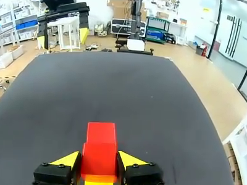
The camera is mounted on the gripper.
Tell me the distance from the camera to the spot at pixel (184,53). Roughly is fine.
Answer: 3.3 meters
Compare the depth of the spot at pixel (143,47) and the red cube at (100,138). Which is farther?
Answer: The spot at pixel (143,47)
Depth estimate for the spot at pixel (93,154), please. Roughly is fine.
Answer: 0.1 meters
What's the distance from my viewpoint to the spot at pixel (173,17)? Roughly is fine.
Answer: 3.6 meters
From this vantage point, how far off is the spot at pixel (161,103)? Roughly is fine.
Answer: 0.4 meters
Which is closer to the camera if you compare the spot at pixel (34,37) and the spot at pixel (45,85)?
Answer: The spot at pixel (45,85)
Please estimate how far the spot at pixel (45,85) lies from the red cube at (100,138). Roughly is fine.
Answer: 0.3 meters
